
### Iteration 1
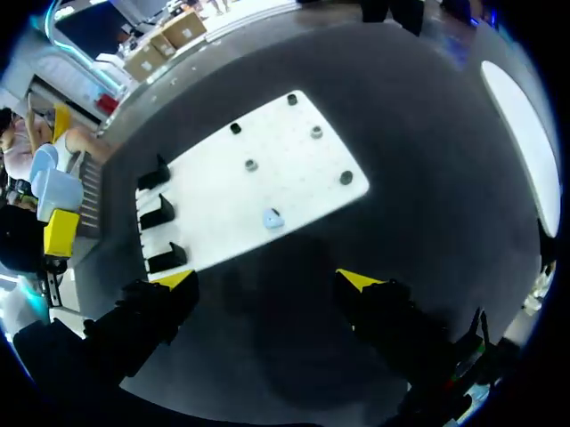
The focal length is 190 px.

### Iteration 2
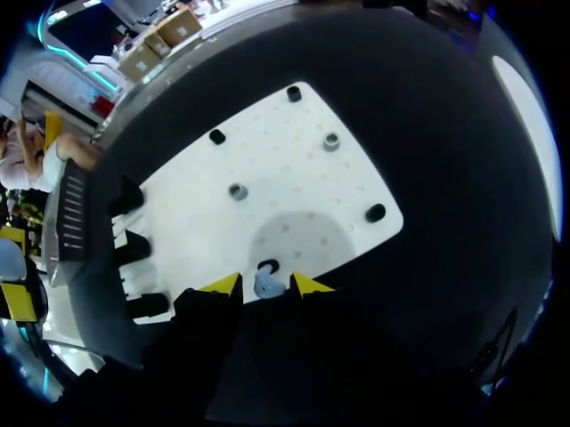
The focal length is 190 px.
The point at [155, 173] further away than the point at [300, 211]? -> Yes.
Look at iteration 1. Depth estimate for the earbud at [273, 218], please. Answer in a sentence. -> I'd say 17.4 centimetres.
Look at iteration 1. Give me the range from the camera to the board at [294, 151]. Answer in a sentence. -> Its depth is about 19.2 centimetres.
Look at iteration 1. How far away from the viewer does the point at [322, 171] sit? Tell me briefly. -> Roughly 17.9 centimetres.
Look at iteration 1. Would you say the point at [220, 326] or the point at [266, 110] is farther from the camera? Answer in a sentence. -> The point at [266, 110] is further away.
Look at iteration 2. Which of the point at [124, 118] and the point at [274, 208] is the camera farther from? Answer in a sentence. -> I'd go with the point at [124, 118].
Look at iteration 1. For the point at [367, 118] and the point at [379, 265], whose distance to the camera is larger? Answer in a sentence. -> My answer is the point at [367, 118].
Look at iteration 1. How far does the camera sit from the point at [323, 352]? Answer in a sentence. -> The depth is 14.2 centimetres.
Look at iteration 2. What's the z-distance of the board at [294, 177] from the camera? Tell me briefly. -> 13.4 centimetres.
